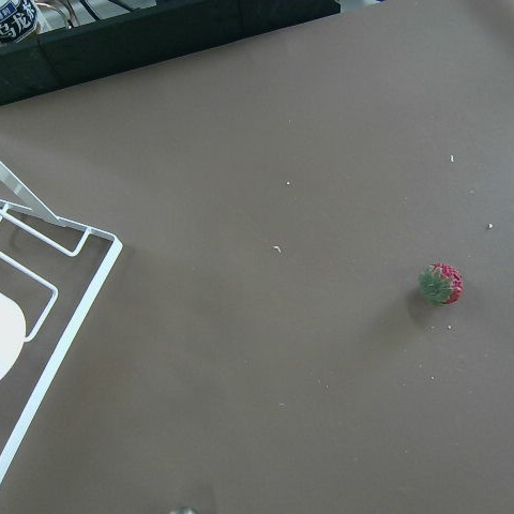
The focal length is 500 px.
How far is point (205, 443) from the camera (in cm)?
34.9
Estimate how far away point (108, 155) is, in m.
0.448
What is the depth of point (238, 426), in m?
0.354
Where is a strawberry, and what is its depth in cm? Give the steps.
Position in the image: (440, 284)
Endpoints: (419, 284), (462, 284)
Apparent size = 462 - 419 = 43 px
True size ~ 3.1 cm
Depth = focal length * true size / apparent size = 500 * 3.1 / 43 = 36.0 cm
